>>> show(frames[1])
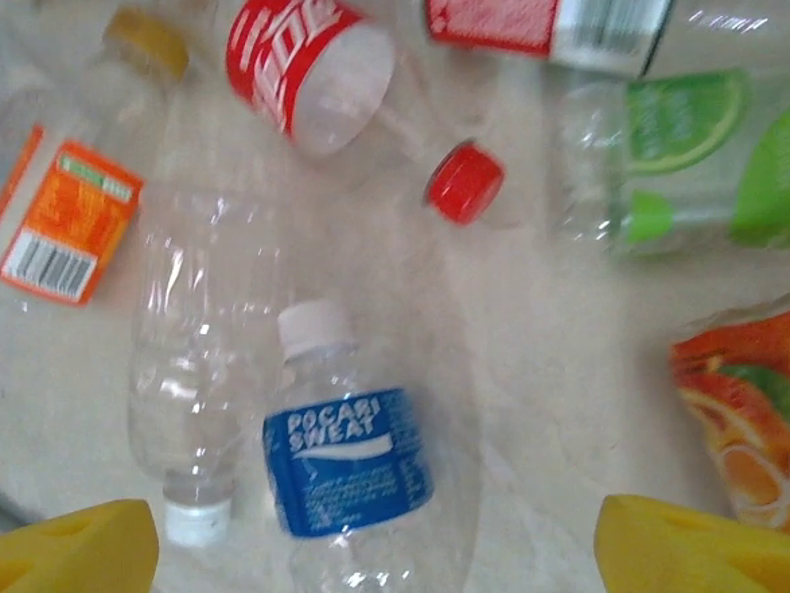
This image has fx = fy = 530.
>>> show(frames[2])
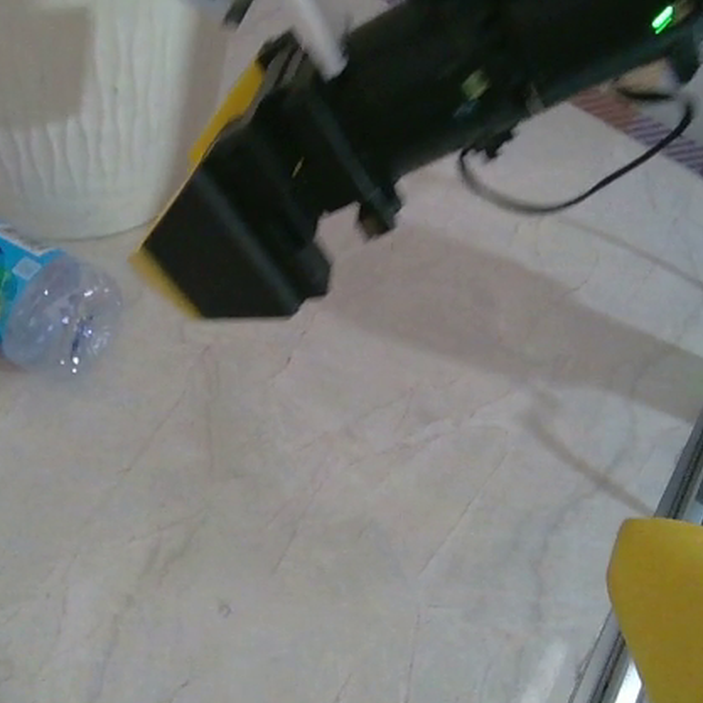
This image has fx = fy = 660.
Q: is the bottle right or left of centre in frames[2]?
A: left
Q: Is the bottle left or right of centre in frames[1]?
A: right
